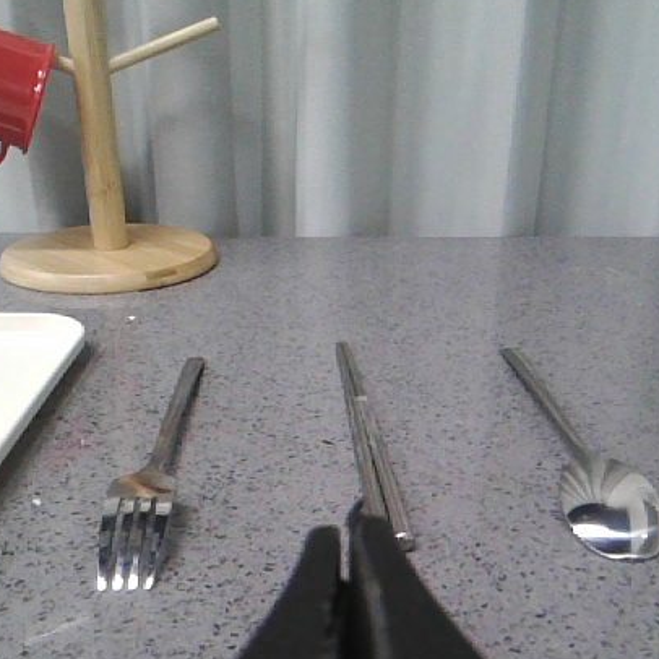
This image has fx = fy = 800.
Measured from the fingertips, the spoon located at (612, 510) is 21 cm away.
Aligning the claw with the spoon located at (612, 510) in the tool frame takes 10 cm right and 8 cm down.
